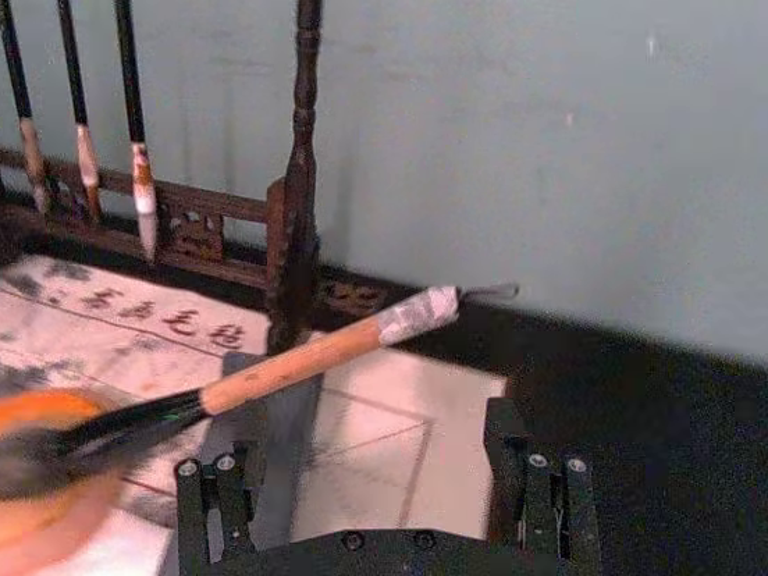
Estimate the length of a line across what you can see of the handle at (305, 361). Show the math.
Physical span: about 11.6 cm
Opposite edges: (201, 405), (457, 298)
Apparent span = sqrt((457 - 201)^2 + (405 - 298)^2) = 277 px
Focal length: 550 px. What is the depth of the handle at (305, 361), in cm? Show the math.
Depth = focal length * physical span / apparent span = 550 * 11.6 / 277 = 23.0 cm
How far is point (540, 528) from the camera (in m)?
0.118
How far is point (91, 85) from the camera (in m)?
0.486
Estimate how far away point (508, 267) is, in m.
0.437
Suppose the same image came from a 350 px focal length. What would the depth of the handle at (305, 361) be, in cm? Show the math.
Depth = focal length * physical span / apparent span = 350 * 11.6 / 277 = 14.7 cm
